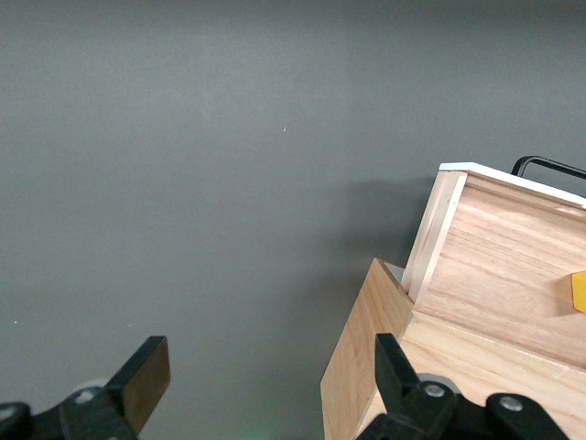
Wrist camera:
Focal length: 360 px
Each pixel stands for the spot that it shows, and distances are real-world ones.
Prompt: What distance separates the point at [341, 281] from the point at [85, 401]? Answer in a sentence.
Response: Measured point to point, the point at [341, 281] and the point at [85, 401] are 20.6 inches apart.

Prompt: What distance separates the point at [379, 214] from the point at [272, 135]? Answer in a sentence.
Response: Measured point to point, the point at [379, 214] and the point at [272, 135] are 8.5 inches apart.

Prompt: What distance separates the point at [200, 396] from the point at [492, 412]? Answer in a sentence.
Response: Measured point to point, the point at [200, 396] and the point at [492, 412] are 26.4 inches apart.

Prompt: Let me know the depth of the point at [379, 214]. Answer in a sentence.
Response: Measured from the camera, the point at [379, 214] is 22.9 inches away.

